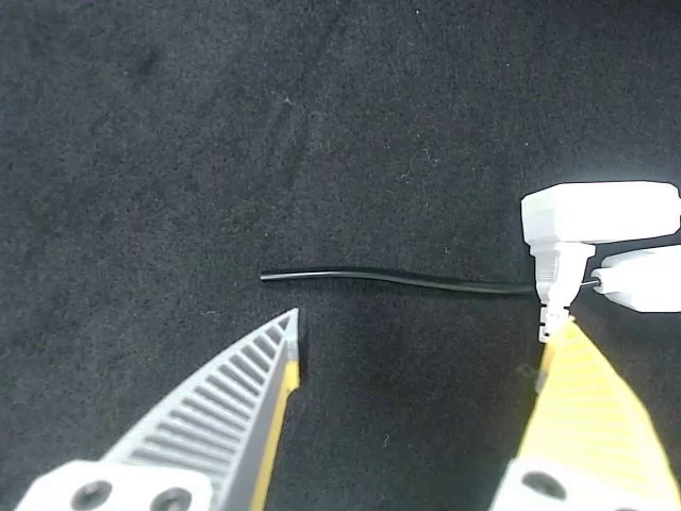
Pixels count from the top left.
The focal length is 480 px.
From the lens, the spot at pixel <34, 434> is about 15.5 cm away.
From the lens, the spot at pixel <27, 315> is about 15.8 cm away.
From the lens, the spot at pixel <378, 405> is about 17.5 cm away.
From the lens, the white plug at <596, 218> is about 16.9 cm away.
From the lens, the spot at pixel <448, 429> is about 17.9 cm away.
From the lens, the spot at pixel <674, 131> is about 21.1 cm away.
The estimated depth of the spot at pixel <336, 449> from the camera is 17.1 cm.
